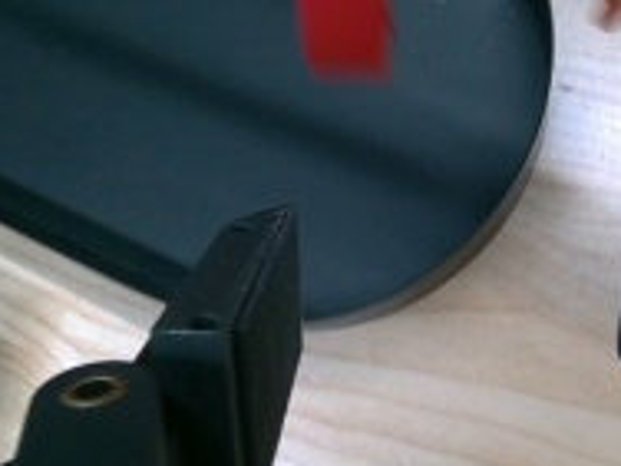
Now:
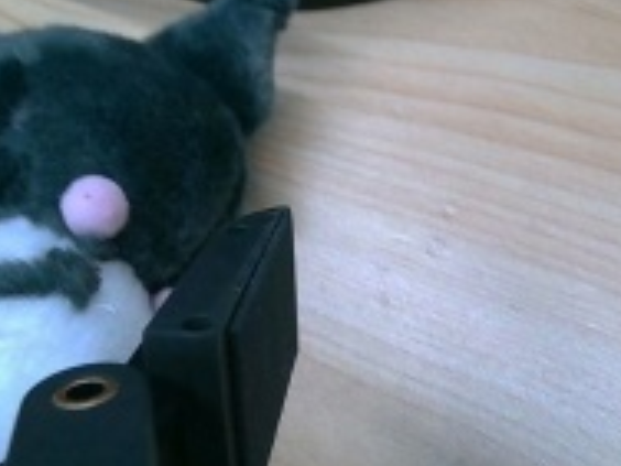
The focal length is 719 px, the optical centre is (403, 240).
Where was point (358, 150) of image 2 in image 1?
out of view
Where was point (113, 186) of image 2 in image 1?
out of view
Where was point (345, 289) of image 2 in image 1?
out of view
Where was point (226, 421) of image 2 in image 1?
on the gripper
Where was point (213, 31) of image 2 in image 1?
out of view
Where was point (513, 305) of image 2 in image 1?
out of view
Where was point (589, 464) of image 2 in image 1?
out of view
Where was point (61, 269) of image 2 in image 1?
out of view
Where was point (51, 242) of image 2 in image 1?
out of view
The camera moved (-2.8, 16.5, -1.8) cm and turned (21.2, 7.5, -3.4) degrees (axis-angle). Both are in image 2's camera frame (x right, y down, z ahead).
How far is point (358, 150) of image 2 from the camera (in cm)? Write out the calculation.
In image 1: out of view, so can't triangulate
Depth by eye ≈ 17.8 cm
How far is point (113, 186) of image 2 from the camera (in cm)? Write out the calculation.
In image 1: out of view, so can't triangulate
Depth by eye ≈ 11.8 cm
